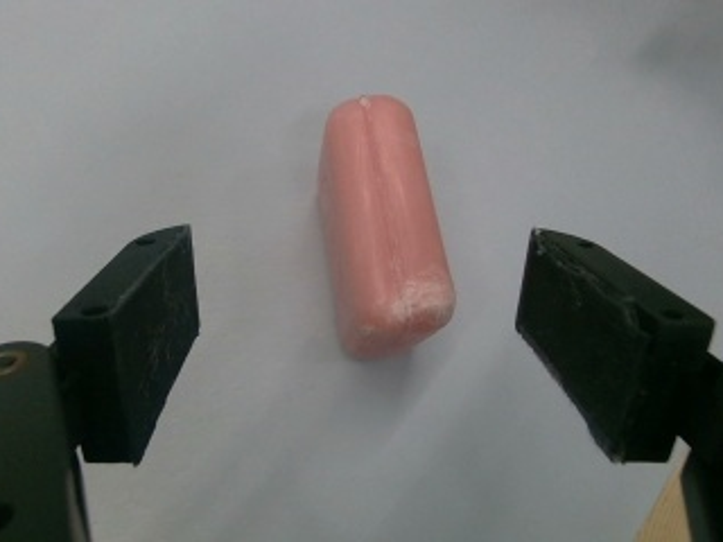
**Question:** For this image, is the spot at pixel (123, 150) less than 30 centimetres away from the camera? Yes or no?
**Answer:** Yes

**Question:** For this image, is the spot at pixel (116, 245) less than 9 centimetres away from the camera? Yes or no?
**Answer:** No

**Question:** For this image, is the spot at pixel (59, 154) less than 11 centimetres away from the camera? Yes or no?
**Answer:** No

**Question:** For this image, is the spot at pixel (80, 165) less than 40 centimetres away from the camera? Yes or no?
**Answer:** Yes

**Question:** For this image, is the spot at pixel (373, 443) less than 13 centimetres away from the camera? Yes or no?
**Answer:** No

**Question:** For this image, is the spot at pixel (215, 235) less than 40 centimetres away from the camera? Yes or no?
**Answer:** Yes

